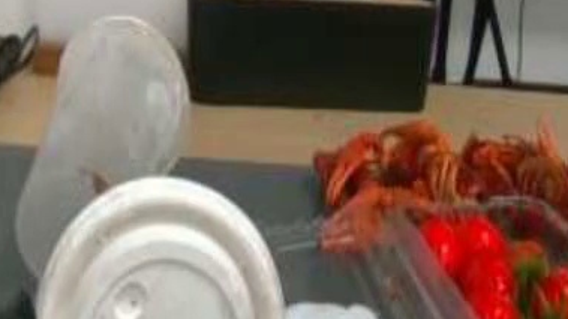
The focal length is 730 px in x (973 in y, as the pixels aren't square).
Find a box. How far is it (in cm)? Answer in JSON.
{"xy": [295, 50], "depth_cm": 66.6}
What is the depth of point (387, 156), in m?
0.51
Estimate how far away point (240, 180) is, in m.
0.54
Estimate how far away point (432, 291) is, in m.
0.36
